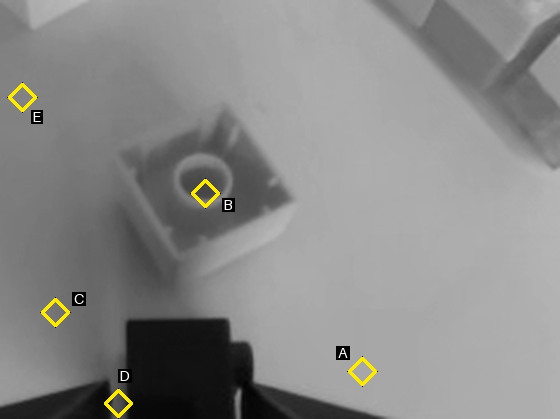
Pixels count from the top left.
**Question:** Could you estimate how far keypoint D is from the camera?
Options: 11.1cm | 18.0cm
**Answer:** 11.1cm

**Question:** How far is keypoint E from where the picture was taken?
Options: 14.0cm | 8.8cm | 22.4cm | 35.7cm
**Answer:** 14.0cm

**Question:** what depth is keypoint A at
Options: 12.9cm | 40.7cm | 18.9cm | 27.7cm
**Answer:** 12.9cm

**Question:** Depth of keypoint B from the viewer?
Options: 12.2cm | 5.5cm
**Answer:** 12.2cm

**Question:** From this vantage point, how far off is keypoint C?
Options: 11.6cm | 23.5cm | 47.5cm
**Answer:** 11.6cm

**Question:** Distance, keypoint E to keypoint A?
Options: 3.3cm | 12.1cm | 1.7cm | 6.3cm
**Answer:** 12.1cm

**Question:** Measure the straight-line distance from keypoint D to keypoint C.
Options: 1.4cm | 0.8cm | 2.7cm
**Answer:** 2.7cm

